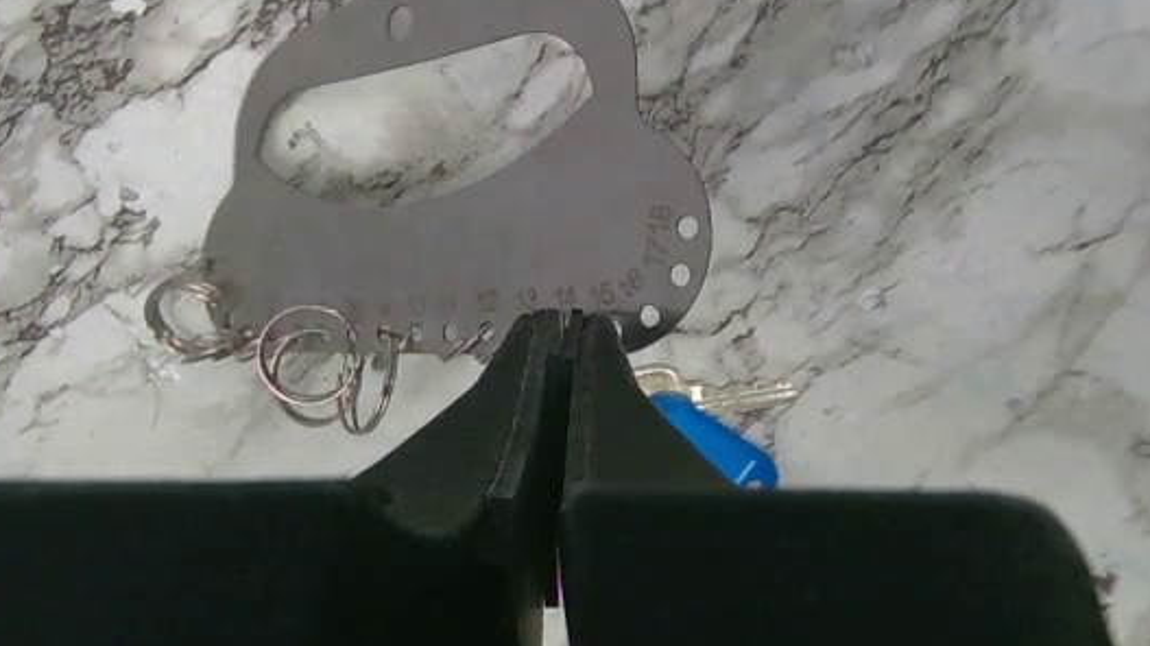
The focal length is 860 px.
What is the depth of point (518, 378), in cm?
10.8
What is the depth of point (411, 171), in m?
0.232
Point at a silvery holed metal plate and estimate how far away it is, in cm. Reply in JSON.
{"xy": [592, 225], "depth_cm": 23.4}
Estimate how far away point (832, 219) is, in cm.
24.1
